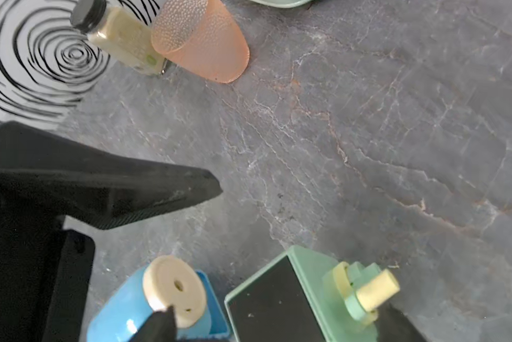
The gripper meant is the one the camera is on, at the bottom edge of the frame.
Operator: What's the vertical misalignment between the gripper heading and the green pencil sharpener @ x=274, y=328, seen in the wrist cam?
1: down by 3.0 in
2: up by 3.0 in
Robot: 1
Operator: Is the green pencil sharpener @ x=274, y=328 still farther away than 3.7 in along the line the tool tip is pointing?
1: Yes
2: No
Robot: 2
